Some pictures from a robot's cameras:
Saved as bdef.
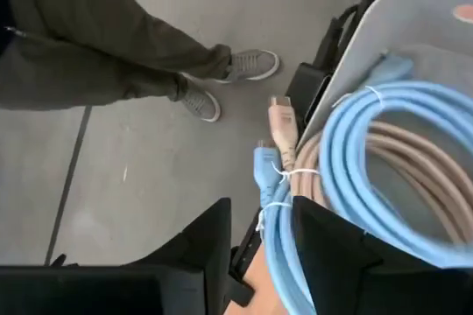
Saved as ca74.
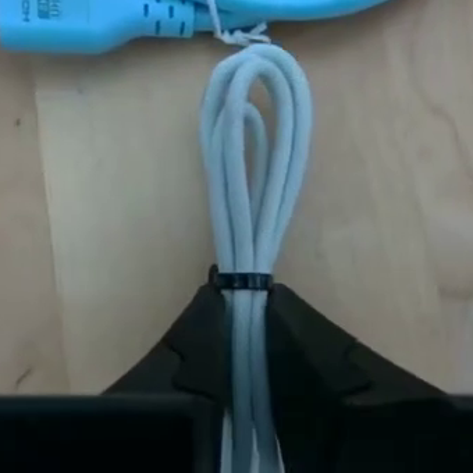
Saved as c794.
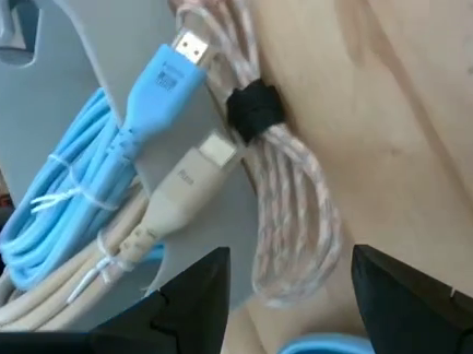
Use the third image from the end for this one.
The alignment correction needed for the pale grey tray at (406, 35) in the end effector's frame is 12.4 cm right and 6.9 cm up.
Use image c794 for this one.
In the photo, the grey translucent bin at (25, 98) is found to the left of the gripper.
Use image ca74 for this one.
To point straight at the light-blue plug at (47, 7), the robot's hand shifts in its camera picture up.
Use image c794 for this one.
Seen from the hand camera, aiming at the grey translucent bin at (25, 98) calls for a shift up.
